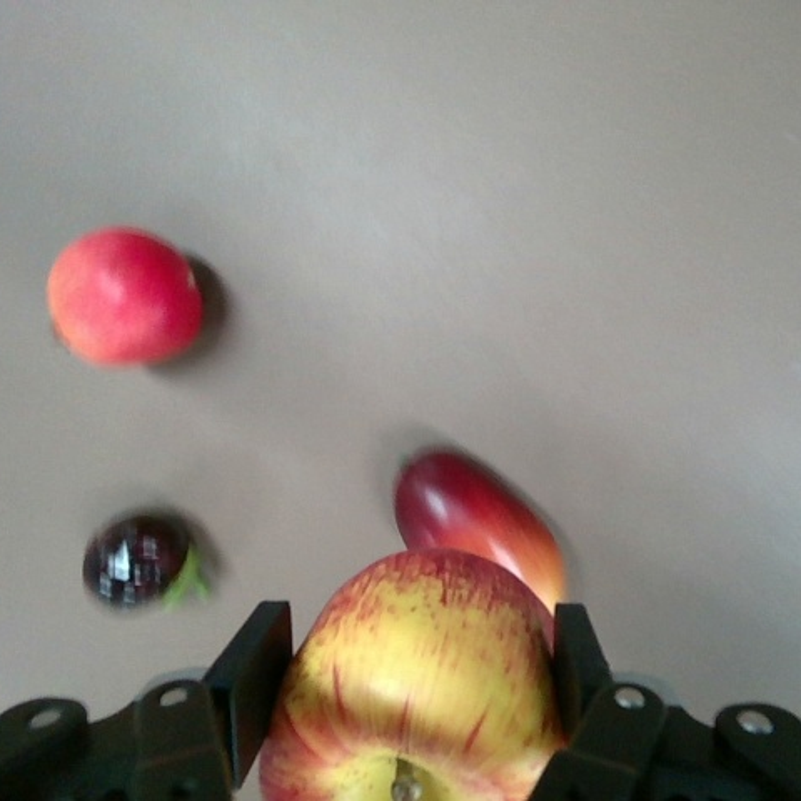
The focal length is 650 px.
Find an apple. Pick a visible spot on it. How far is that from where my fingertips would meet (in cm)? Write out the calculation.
Where the fingertips would meet: pixel (420, 652), depth ≈ 16.4 cm
Apple: pixel (416, 693), depth ≈ 12.9 cm
Ahead = object depth - fingertip depth = 12.9 - 16.4 = -3.5 cm
Right of the fingertips ≈ 0.1 cm
Down from the fingertips ≈ -0.5 cm
Straight-line distance = √(ahead² + right² + down²) = √((-3.5)² + 0.1² + (-0.5)²) = 3.5 cm
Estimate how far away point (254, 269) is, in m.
0.401
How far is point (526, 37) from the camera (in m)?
0.370
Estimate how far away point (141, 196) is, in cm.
40.6
